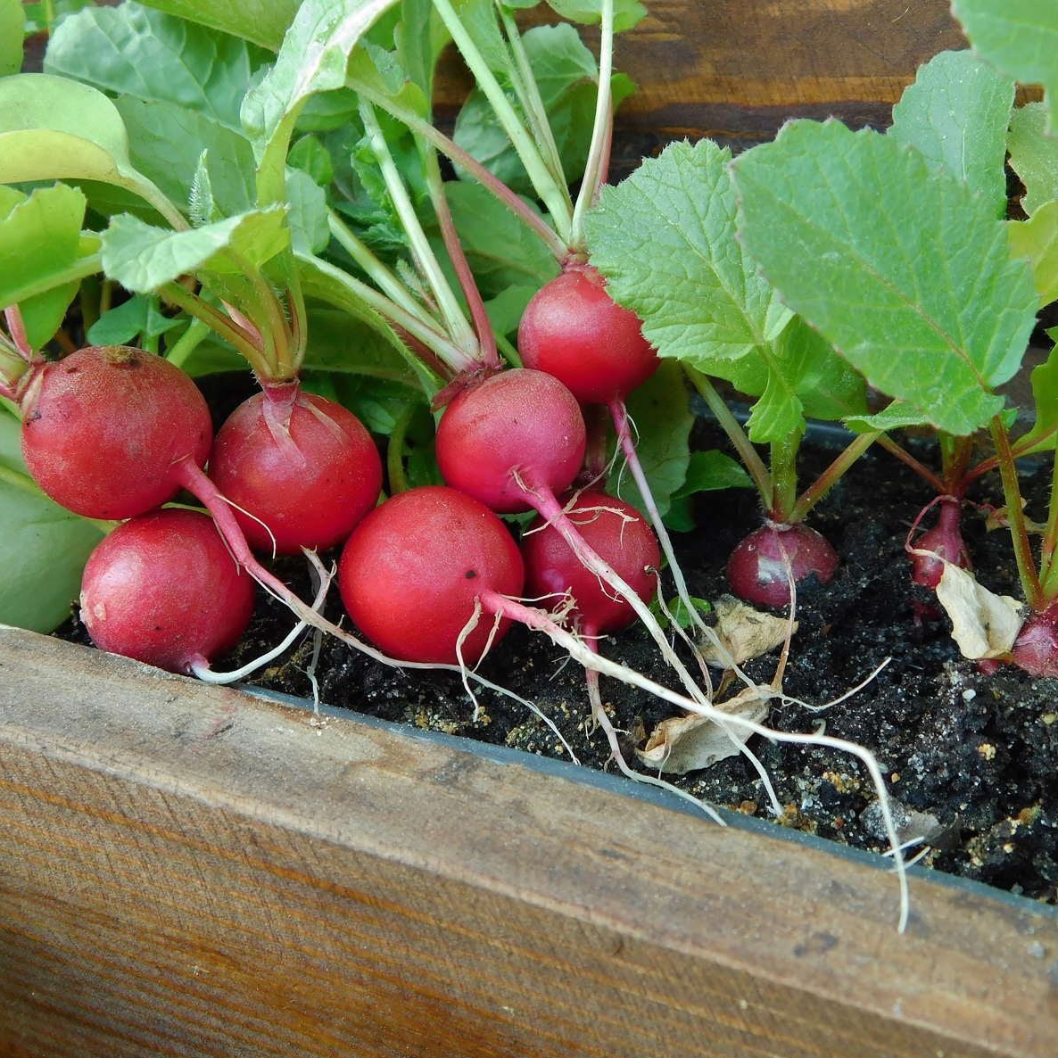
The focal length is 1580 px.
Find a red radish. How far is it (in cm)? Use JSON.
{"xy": [427, 574], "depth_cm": 25.6}
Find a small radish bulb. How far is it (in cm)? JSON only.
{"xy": [165, 591], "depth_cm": 25.7}
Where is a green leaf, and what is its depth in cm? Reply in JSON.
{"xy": [888, 268], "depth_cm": 22.2}
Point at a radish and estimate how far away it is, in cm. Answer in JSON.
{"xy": [112, 430], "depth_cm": 25.1}
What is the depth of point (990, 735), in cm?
24.4
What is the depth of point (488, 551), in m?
0.259
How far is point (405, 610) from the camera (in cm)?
25.7
